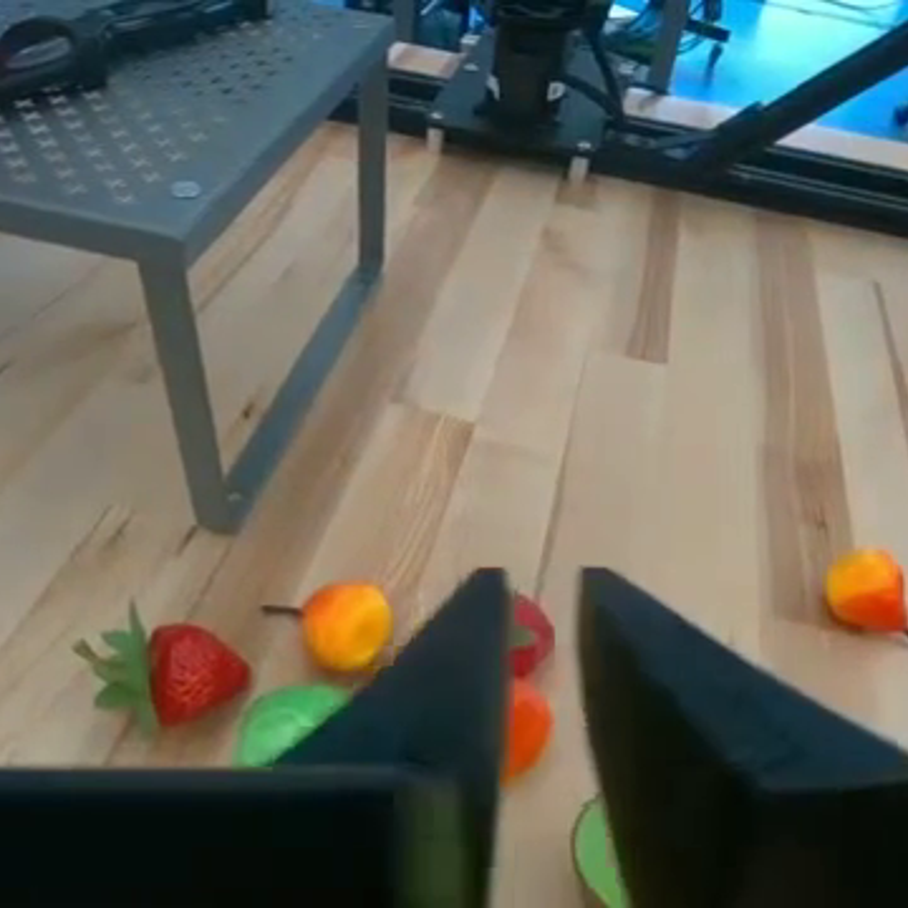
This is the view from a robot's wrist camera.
Operator: For the orange fruit at column 528, row 704 to end up at the strawberry at column 175, row 672, does it shift right or left?
Robot: left
Operator: Which vertical image direction gets the gripper lined up with the strawberry at column 175, row 672?
Robot: down
